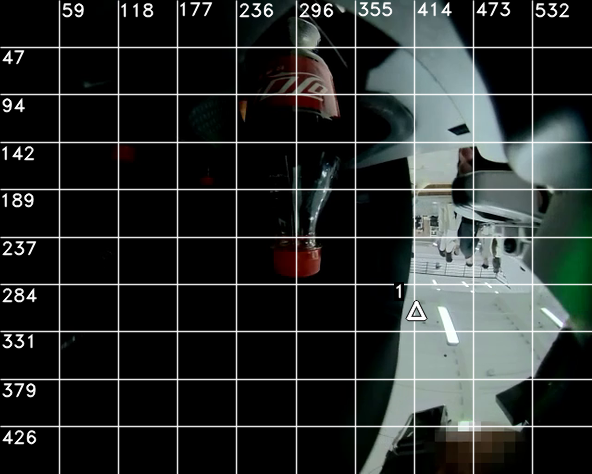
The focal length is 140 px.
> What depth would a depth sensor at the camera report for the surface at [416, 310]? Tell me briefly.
About 2.35 meters.
